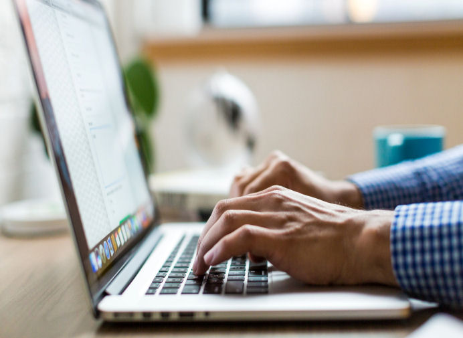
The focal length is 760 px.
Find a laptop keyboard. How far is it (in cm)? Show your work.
Location: (213, 278)
Endpoints: (158, 273), (267, 277)
Size in the image = sqrt((267 - 158)^2 + (277 - 273)^2) = 109 px
Physical size ≈ 8.8 cm
Distance from the camera = focal length * physical size / size in the image = 760 * 8.8 / 109 = 61.4 cm
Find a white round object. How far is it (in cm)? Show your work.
Location: (222, 123)
Endpoints: (219, 166), (226, 72)
Size in the image = sqrt((226 - 219)^2 + (166 - 72)^2) = 94 px
Physical size ≈ 13.5 cm
Distance from the camera = focal length * physical size / size in the image = 760 * 13.5 / 94 = 109.1 cm
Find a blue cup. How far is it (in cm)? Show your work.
Location: (407, 142)
Endpoints: (375, 148), (444, 136)
Size in the image = sqrt((444 - 375)^2 + (148 - 136)^2) = 70 px
Physical size ≈ 8.6 cm
Distance from the camera = focal length * physical size / size in the image = 760 * 8.6 / 70 = 93.4 cm
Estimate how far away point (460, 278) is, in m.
0.559
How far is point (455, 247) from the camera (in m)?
0.567
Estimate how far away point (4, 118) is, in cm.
97.2
